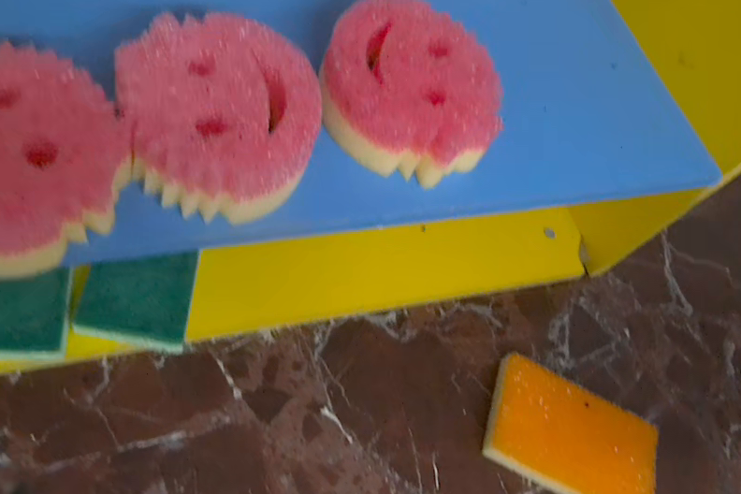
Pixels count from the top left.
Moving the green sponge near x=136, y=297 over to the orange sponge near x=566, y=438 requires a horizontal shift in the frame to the right.
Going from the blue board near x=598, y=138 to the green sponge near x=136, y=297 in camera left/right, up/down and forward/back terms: 29.8 centimetres left, 9.6 centimetres down and 0.1 centimetres back.
